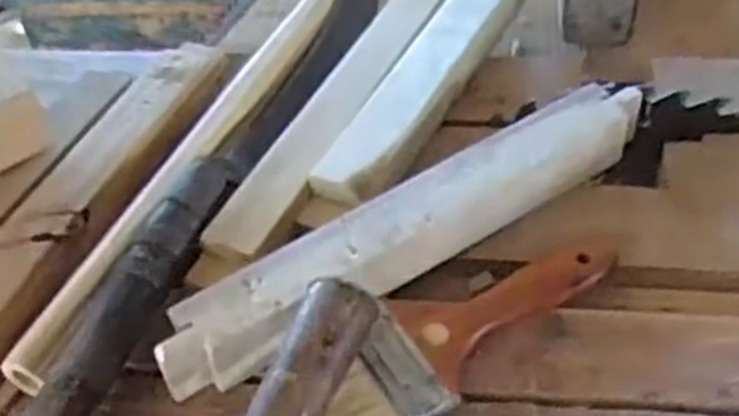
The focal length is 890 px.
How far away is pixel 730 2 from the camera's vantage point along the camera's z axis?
0.712 meters

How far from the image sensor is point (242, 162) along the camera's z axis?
520 millimetres

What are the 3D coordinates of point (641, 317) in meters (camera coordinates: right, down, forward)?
(0.141, 0.057, 0.470)

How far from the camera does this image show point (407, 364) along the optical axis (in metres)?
0.441

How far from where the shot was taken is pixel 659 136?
0.563 metres

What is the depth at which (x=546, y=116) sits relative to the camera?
536mm

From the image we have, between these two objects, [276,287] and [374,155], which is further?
[374,155]

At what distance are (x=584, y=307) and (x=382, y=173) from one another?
0.134m

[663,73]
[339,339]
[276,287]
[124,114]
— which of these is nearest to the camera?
[339,339]

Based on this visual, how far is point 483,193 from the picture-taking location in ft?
1.594

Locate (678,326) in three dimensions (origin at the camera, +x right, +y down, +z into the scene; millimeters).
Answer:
(158, 61, 464)

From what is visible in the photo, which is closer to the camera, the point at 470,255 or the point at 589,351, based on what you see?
the point at 589,351

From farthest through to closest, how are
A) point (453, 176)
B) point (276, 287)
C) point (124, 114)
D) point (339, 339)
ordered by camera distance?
1. point (124, 114)
2. point (453, 176)
3. point (276, 287)
4. point (339, 339)

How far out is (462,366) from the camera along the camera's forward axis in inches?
17.46

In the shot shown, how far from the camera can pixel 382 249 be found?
45.9cm

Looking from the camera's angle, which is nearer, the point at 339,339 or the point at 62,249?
the point at 339,339

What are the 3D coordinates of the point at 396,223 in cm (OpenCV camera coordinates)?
(1.4, 0.8, 47.2)

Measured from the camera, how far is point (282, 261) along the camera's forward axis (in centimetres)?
45.8

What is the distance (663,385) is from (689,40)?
337 millimetres

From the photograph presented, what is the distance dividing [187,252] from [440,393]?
0.159 meters

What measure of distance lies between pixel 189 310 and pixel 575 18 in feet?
1.247

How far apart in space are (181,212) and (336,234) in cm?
8.6

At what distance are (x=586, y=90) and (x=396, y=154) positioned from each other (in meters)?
0.123
